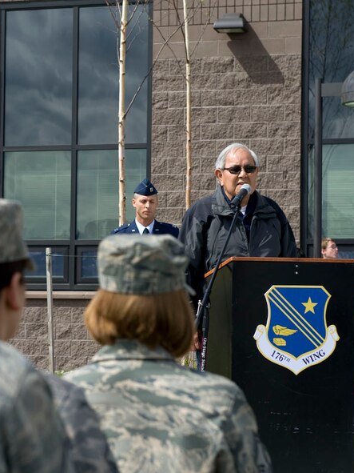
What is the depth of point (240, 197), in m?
6.570
